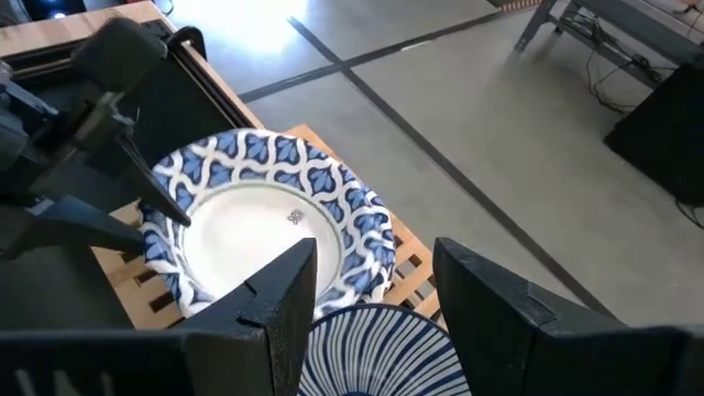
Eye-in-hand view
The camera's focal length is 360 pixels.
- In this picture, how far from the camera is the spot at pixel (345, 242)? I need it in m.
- Around 0.316 metres.
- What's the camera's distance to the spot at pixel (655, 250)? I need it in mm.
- That's 1787 millimetres.
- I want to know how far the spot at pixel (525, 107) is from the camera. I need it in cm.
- I'd estimate 230.6 centimetres.
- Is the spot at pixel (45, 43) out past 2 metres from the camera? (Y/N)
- N
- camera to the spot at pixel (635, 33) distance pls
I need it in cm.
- Estimated at 214.0 centimetres.
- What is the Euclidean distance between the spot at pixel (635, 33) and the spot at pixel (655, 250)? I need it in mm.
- I get 1318 millimetres.
